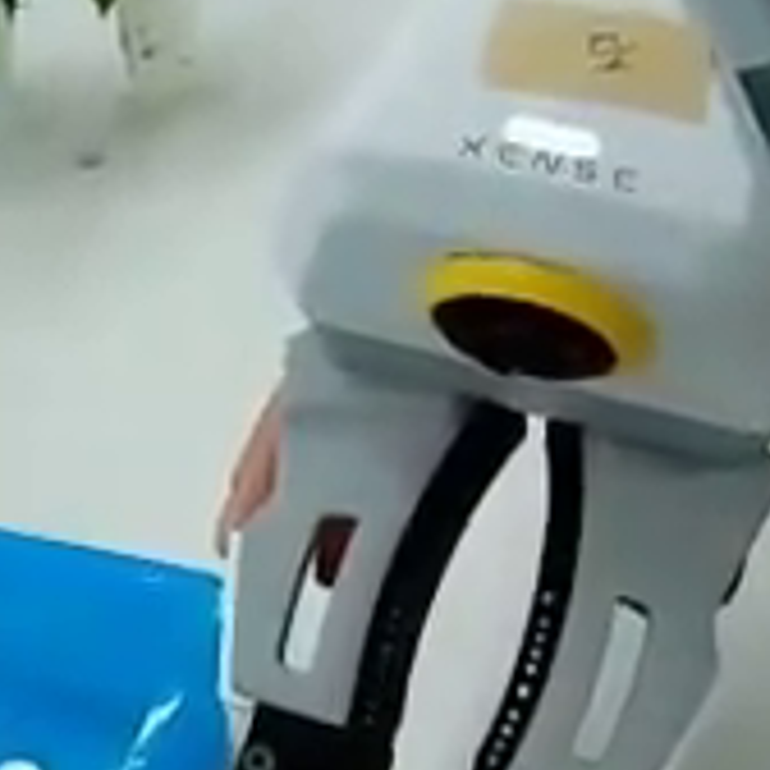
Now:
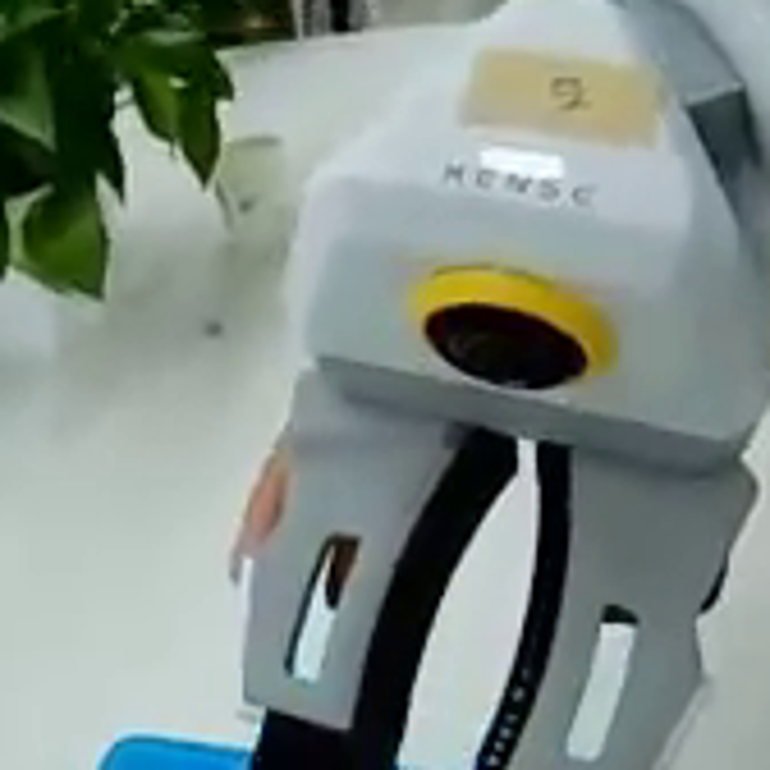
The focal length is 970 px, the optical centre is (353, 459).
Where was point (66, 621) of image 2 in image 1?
out of view
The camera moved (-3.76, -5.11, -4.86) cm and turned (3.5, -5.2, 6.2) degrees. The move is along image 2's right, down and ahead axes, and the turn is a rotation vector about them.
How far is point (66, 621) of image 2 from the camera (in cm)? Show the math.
In image 1: out of view, so can't triangulate
Estimated depth ≈ 44.7 cm
